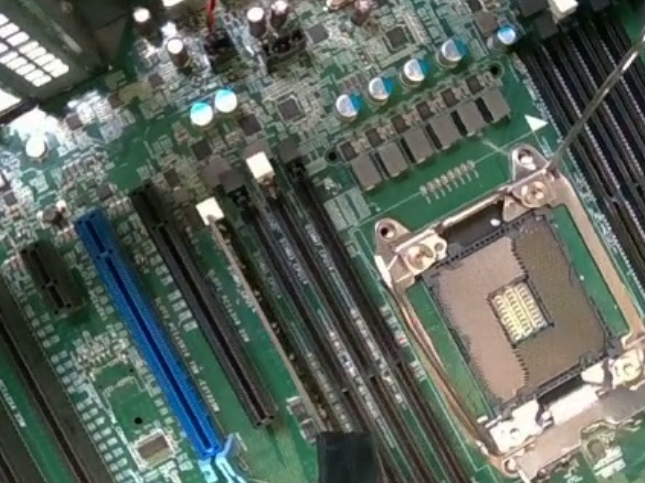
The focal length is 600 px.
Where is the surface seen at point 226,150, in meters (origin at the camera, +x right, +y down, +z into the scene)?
(-0.034, -0.032, 0.208)

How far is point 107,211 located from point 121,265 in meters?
0.023

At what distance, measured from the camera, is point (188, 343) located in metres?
0.207

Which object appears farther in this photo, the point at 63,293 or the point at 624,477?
the point at 624,477

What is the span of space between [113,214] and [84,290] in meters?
0.028

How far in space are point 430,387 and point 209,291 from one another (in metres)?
0.085

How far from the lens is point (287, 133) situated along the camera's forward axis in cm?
20.9

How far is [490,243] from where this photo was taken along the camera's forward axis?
212 millimetres

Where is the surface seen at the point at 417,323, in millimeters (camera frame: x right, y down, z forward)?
(33, 29, 211)

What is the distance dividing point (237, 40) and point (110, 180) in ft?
0.216

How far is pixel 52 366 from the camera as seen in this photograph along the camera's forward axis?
20.3 cm

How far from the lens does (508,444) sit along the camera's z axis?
0.692 ft

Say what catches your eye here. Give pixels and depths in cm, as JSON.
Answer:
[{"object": "open processor socket", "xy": [523, 314], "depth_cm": 21.7}, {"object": "ram", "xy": [258, 303], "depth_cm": 20.5}]

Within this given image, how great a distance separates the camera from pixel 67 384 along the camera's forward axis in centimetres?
20.3

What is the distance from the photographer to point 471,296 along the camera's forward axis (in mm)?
213

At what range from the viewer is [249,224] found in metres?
0.207

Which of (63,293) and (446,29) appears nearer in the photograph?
(63,293)
